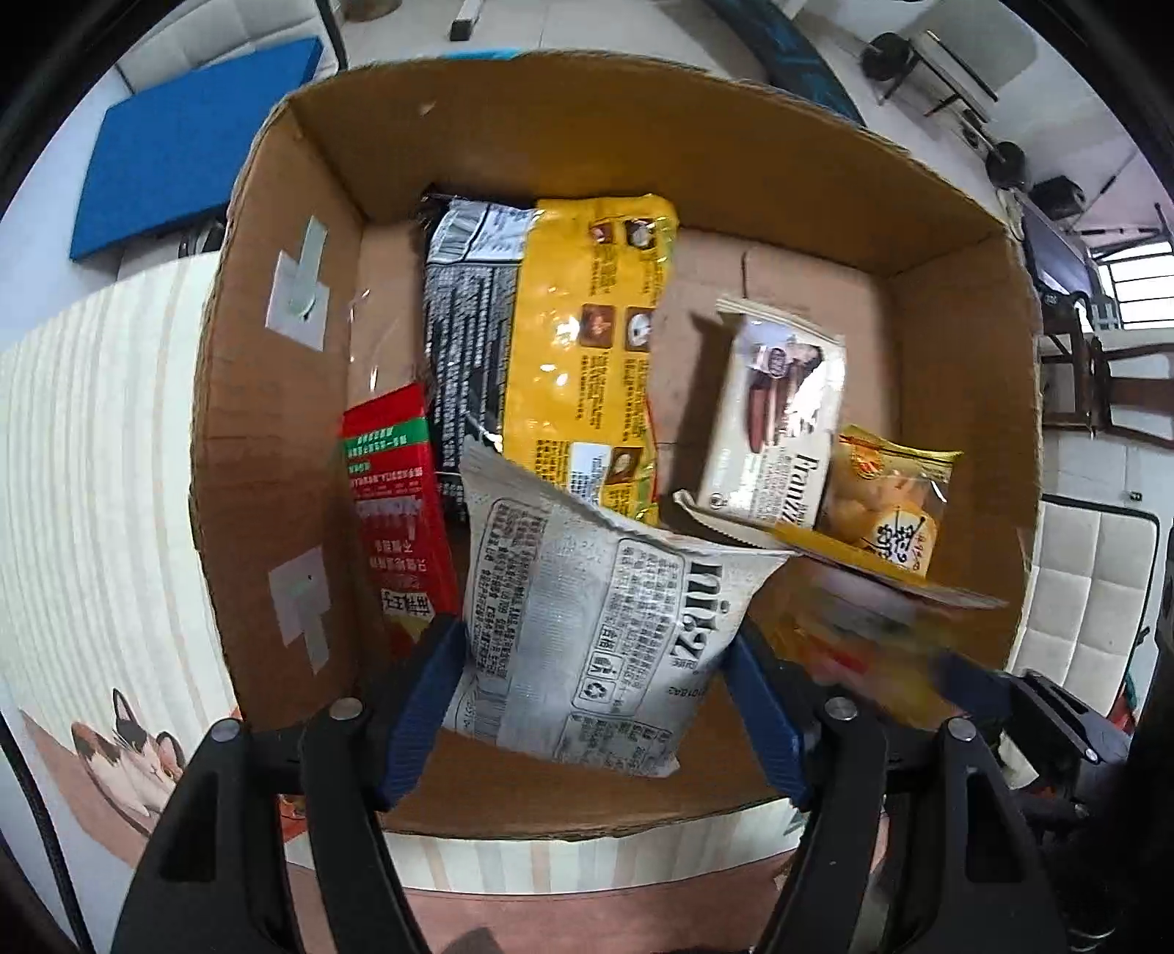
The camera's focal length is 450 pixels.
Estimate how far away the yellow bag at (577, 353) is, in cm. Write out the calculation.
True size ~ 5.2 cm
Endpoints: (509, 349), (649, 358)
Size in the image = sqrt((649 - 509)**2 + (358 - 349)**2) = 140 px
Distance from the camera = focal length * true size / size in the image = 450 * 5.2 / 140 = 16.7 cm
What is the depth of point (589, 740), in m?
0.104
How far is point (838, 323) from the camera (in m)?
0.217
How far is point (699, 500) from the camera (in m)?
0.192
